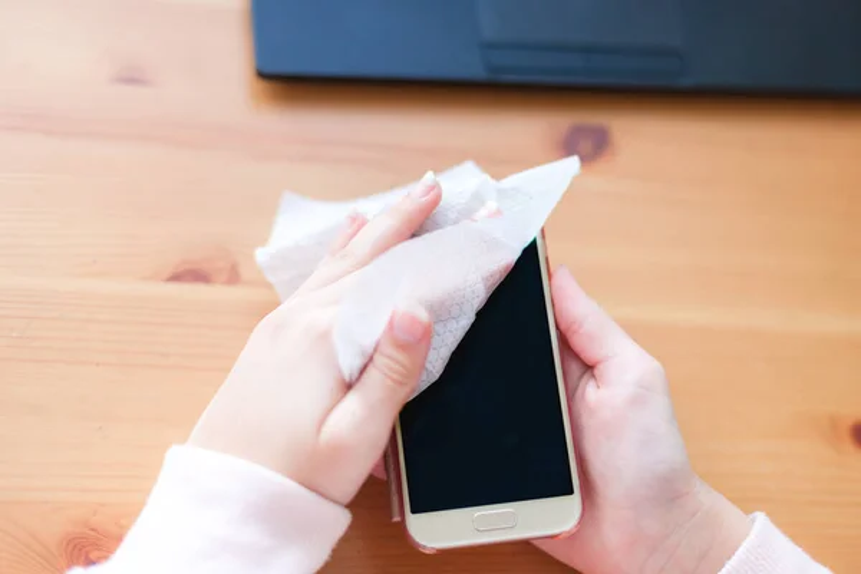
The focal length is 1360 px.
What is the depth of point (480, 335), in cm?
56.7
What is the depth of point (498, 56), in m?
0.631
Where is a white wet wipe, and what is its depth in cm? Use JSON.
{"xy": [424, 259], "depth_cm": 55.4}
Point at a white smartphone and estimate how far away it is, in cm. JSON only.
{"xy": [492, 429], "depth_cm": 56.3}
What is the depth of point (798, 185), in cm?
65.4
